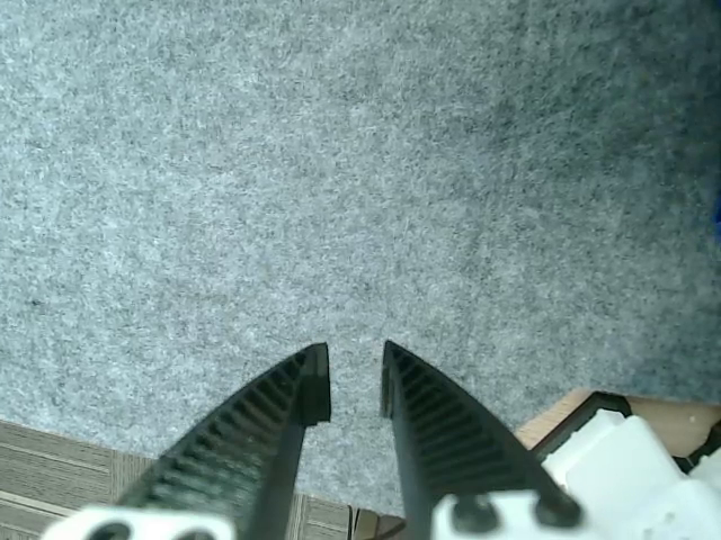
distance from camera to the surface at (383, 333)? Answer in a sentence.

The surface at (383, 333) lies at roughly 9.4 in from the camera.

Given the surface at (337, 461) and the surface at (232, 39), return the one farther from the camera. Answer in a sentence.

Of the surface at (337, 461) and the surface at (232, 39), the one with the larger depth is the surface at (337, 461).

Tell me: the surface at (63, 448) or the surface at (269, 402), which is nearer the camera? Answer in a sentence.

Between the surface at (63, 448) and the surface at (269, 402), the one more in the foreground is the surface at (269, 402).

What's the camera's distance to the surface at (208, 276)? Answer in a sentence.

The surface at (208, 276) appears at a camera distance of 9.7 in.

Distance of the surface at (97, 396) from the lens? Answer in a sentence.

Along the camera's viewing axis, the surface at (97, 396) is 10.9 in out.

dist the surface at (63, 448) to the surface at (208, 276)? Answer in a sentence.

As the crow flies, the surface at (63, 448) to the surface at (208, 276) is 50.0 in.

I want to know how far the surface at (269, 402) is from the surface at (97, 396). Answer in a sentence.

The segment joining the surface at (269, 402) and the surface at (97, 396) has a length of 8.3 in.

